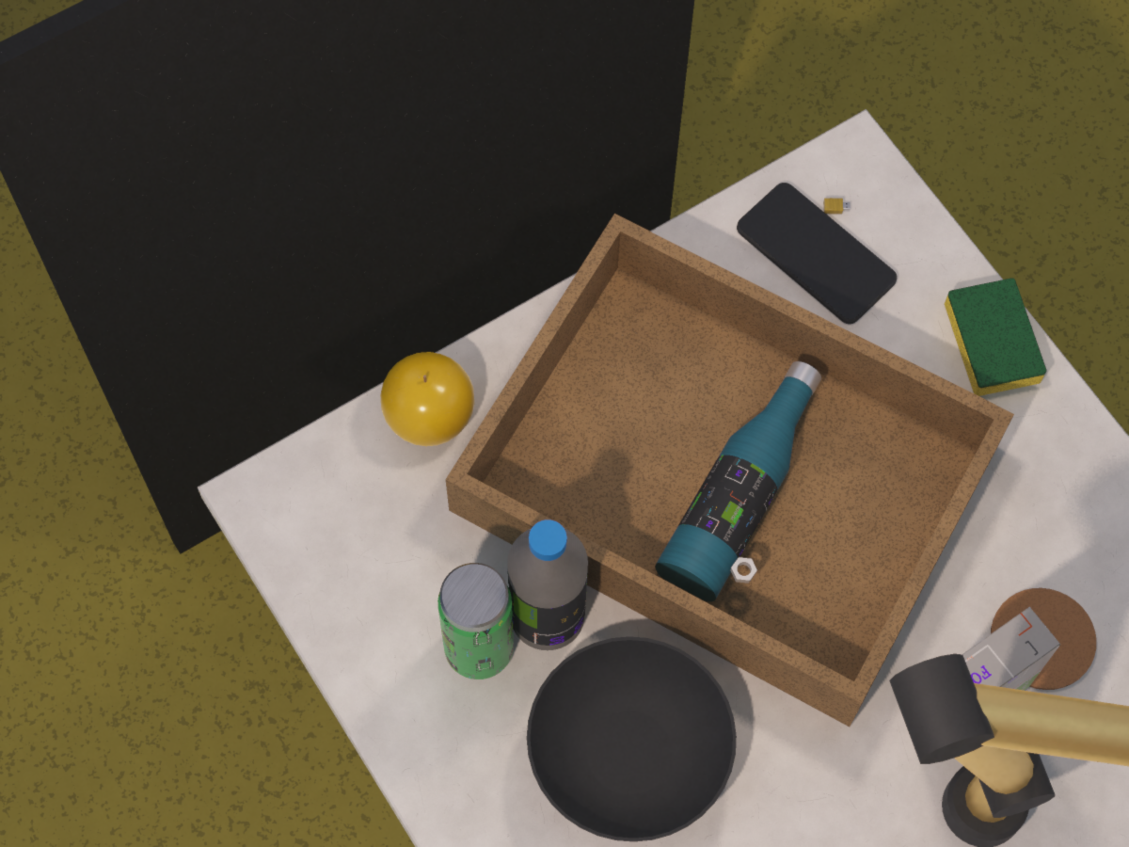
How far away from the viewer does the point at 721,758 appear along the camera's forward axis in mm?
1779

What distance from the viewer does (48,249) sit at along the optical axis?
2018 millimetres

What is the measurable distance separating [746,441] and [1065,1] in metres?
1.54

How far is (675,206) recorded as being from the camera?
3.00m

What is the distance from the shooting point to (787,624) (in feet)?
6.10

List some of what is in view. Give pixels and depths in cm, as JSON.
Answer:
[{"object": "nut", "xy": [746, 563], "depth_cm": 183.7}, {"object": "plug", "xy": [834, 205], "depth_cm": 202.0}]

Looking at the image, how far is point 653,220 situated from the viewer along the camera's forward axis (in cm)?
277.1

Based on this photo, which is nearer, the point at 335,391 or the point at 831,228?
the point at 831,228

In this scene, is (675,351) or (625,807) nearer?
(625,807)

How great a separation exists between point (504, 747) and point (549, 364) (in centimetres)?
35.0

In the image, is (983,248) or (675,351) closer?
(675,351)

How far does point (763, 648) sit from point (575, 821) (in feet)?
0.69

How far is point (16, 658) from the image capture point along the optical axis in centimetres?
272.8

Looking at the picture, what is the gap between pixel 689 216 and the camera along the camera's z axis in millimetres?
2023

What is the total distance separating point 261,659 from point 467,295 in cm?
54.2

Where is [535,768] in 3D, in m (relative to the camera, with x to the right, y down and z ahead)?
(-0.024, 0.284, 1.757)

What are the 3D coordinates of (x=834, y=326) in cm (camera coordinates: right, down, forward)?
(24.1, -8.7, 189.5)

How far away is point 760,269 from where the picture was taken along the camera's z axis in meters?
2.00
